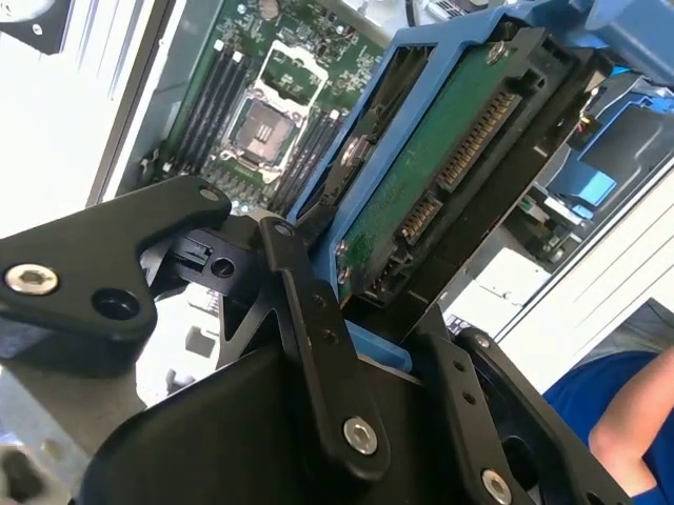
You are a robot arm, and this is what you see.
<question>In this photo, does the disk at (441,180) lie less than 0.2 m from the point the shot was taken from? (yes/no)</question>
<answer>Yes</answer>
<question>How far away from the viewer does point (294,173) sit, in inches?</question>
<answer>19.8 in</answer>
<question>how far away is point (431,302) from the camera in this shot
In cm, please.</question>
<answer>11.3 cm</answer>
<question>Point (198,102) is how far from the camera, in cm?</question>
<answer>46.2 cm</answer>
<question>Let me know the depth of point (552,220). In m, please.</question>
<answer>0.426 m</answer>
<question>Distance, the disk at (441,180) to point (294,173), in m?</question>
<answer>0.411 m</answer>
